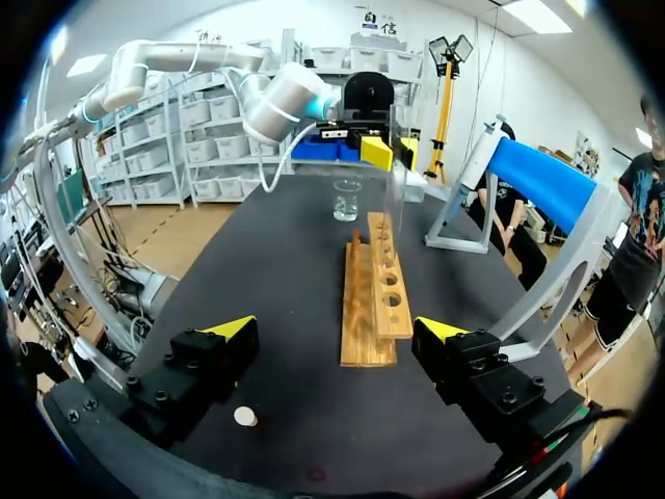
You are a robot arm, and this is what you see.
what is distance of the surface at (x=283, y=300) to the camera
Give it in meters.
0.319 m
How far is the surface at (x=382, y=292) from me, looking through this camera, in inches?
9.1 in
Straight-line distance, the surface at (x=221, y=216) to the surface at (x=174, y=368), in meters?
2.286 m
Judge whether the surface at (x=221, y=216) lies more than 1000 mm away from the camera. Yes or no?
yes
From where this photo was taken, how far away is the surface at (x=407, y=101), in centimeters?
180.4 cm
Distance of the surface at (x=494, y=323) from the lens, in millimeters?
276 mm
